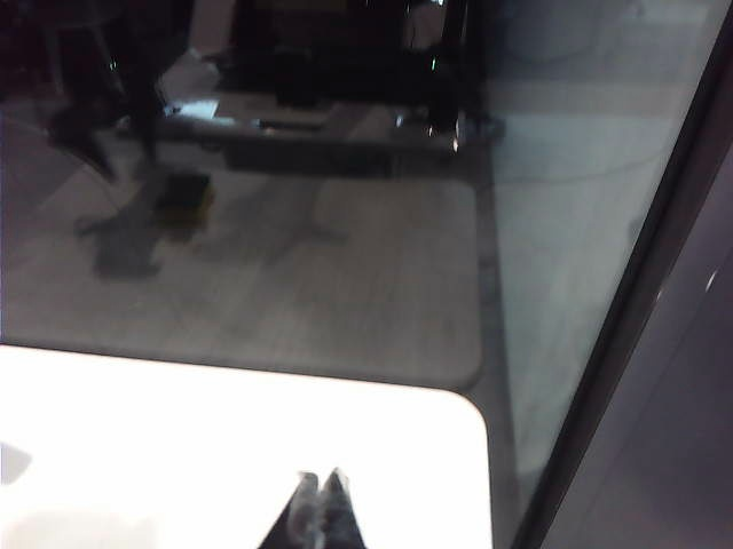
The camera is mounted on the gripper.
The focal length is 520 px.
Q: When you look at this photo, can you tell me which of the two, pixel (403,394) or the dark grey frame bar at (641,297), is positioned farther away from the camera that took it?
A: pixel (403,394)
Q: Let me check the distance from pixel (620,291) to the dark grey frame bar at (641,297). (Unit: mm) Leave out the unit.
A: 36
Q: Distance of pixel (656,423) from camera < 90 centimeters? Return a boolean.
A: true
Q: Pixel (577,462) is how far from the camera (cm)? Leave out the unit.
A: 58.1
